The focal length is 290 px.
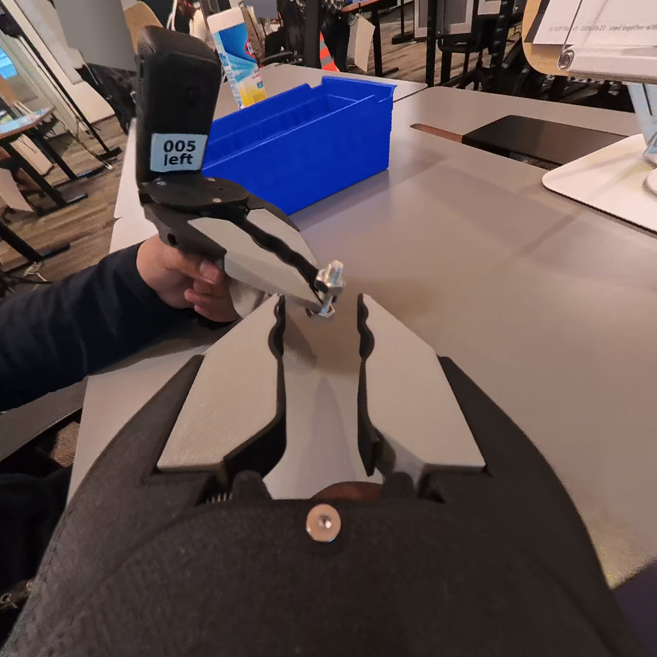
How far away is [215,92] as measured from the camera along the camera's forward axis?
0.187 metres

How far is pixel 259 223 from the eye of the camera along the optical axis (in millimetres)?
207

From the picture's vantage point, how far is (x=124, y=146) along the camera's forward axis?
416.3 cm

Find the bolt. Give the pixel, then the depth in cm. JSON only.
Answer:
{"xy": [330, 285], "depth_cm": 16.3}

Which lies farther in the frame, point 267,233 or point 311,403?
point 311,403

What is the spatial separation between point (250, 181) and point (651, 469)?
0.427 m

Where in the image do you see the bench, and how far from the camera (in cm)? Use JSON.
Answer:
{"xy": [500, 278], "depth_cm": 26.8}

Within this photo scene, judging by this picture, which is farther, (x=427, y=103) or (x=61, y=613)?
(x=427, y=103)

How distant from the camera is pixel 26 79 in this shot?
419.8 centimetres

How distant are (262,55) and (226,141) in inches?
207.36

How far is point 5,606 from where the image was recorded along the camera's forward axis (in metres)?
0.227

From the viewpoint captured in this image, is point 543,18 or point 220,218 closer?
point 220,218

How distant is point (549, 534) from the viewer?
54mm

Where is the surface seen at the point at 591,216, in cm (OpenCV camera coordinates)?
(26.0, -11.1, 29.3)

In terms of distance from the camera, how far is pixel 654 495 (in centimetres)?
15.6

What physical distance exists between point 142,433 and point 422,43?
634.0cm

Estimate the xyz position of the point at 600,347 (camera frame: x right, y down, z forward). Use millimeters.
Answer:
(190, 13, 210)

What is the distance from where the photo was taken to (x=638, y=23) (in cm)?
20.7

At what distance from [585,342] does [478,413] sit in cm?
20.1
